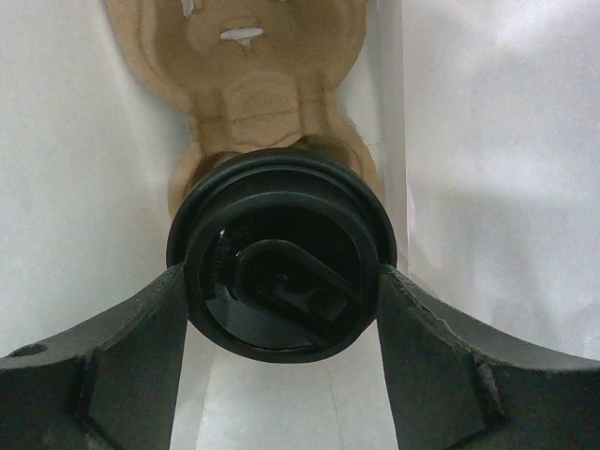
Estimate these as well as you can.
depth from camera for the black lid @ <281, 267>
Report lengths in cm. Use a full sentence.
In this image, the depth of the black lid @ <281, 267> is roughly 14.3 centimeters.

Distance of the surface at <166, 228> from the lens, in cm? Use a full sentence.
The surface at <166, 228> lies at roughly 23.8 centimeters from the camera.

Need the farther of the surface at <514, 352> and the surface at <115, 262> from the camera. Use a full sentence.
Of the surface at <514, 352> and the surface at <115, 262>, the camera is farther from the surface at <115, 262>.

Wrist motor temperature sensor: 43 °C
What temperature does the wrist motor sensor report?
43 °C

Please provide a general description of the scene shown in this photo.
The photo shows a round, glossy black object, which resembles a lid, positioned between two dark gripper fingers. Behind it is a brown molded carrier that appears to be made of pulp or cardboard. The surrounding surfaces are plain and whitish.

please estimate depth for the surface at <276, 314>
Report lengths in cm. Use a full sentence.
By my estimate, the surface at <276, 314> is 14.4 centimeters from the camera.

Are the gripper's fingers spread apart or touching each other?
The gripper's fingers are spread apart, with a round black object between them.

